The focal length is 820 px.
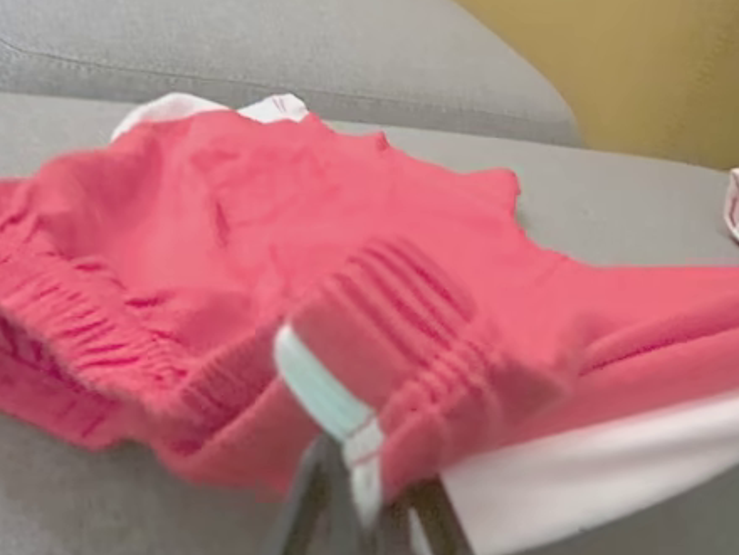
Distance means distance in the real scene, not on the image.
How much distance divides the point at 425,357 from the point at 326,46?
61.9 centimetres

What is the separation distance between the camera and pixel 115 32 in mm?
588

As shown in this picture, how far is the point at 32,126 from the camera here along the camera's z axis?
36.0 cm

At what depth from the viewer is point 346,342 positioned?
0.093 m

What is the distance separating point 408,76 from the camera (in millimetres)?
702

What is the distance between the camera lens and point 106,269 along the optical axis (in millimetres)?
200

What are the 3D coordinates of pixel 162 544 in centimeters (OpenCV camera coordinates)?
(-5.0, 6.4, 19.2)

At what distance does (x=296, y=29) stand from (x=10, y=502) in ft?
1.816

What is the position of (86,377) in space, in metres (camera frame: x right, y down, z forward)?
(-0.060, 0.021, 0.171)

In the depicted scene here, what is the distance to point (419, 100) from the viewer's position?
0.694 meters

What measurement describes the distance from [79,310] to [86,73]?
423mm

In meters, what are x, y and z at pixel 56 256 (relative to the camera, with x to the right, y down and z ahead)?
(-0.075, -0.005, 0.199)

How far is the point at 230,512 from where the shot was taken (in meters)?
0.204

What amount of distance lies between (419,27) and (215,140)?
1.559 ft

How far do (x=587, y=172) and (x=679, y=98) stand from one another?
32.9cm

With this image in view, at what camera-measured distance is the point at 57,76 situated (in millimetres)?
557

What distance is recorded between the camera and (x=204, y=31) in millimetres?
628

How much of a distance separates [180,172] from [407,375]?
0.231 metres
